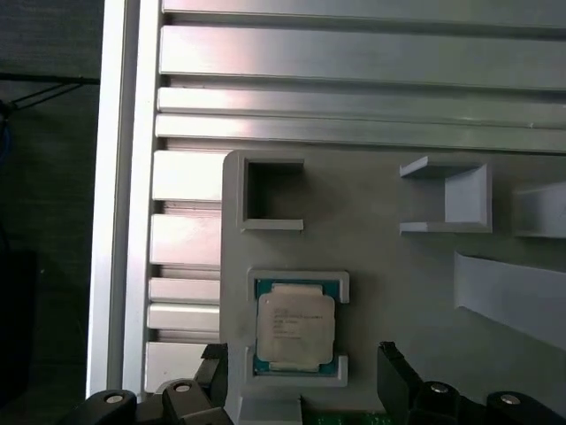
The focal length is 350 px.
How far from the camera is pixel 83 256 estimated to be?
1.055m

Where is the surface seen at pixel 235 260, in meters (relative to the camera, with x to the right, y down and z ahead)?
(-0.027, 0.027, 0.210)

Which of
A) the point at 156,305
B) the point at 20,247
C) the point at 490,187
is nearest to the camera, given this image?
the point at 490,187

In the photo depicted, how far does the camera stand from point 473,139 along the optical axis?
0.219 m

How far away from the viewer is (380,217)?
21.2 cm

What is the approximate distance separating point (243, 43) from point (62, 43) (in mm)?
1171

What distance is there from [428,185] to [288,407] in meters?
0.154

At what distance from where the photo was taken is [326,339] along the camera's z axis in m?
0.195

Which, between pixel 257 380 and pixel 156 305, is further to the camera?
pixel 156 305

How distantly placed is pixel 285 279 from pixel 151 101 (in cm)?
13.8

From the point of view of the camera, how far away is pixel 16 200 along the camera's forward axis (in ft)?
3.492

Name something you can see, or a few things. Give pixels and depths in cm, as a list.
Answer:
- cpu (296, 325): 19.4 cm

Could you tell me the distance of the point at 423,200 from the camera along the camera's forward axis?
0.695ft

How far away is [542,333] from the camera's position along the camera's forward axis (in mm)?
143

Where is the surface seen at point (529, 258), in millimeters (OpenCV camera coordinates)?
(151, 26, 211)

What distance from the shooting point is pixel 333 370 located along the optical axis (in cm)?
19.8

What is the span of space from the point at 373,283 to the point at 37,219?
1.168 meters
